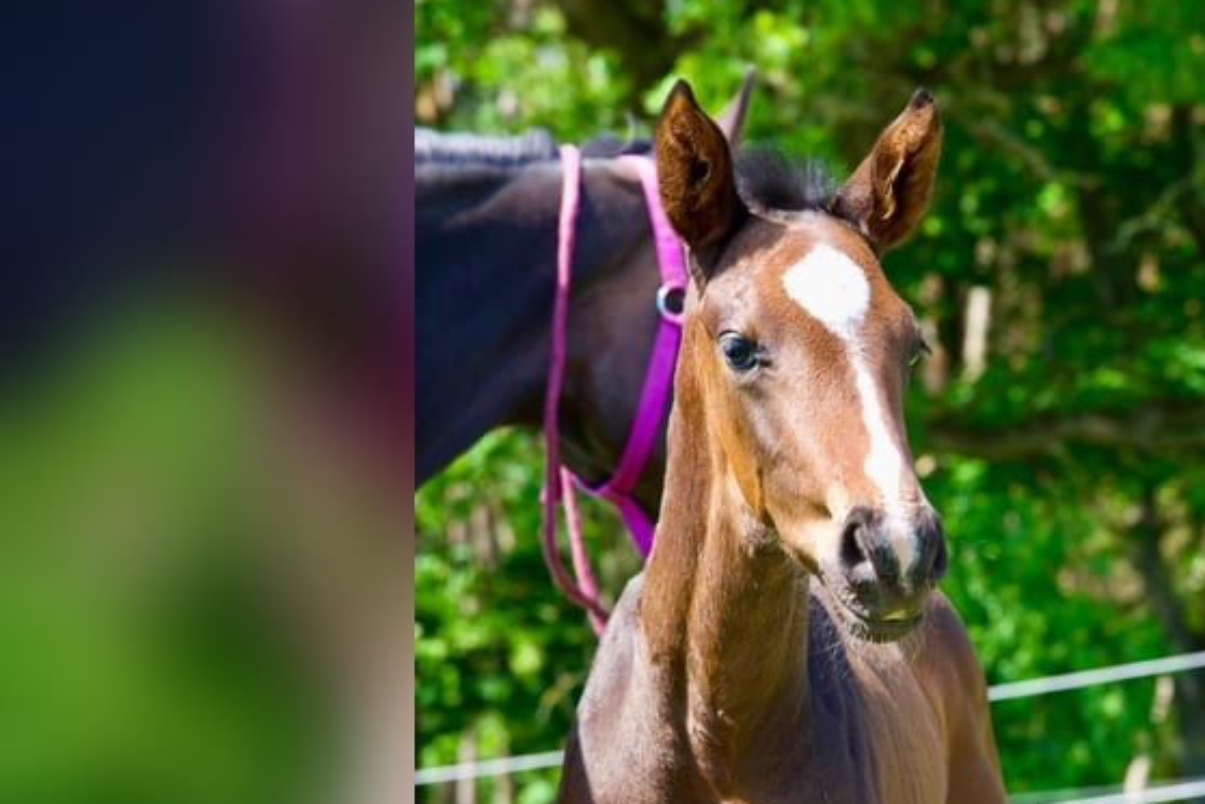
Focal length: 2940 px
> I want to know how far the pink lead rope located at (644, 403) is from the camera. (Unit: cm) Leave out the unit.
464.7
